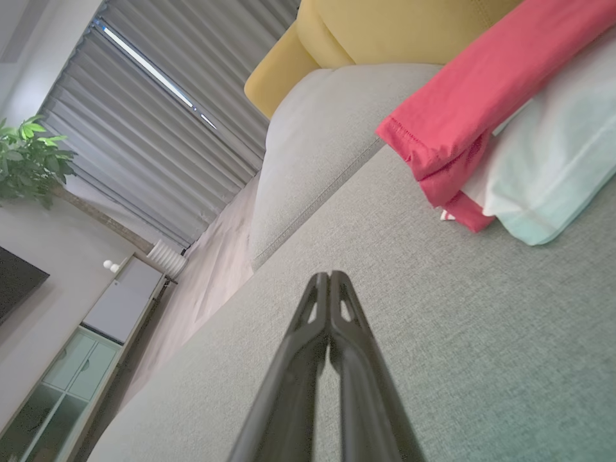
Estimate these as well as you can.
Depth-wise, the point at [340, 245] or the point at [215, 86]: which comes first? Reply in plain English. The nearer one is the point at [340, 245].
Which is nearer in depth, the point at [171, 158] or the point at [357, 221]? Reply in plain English. The point at [357, 221], it seems.
Is the point at [469, 334] nearer to the camera than the point at [570, 414], or the other way round? Reply in plain English. Looks like the point at [570, 414].
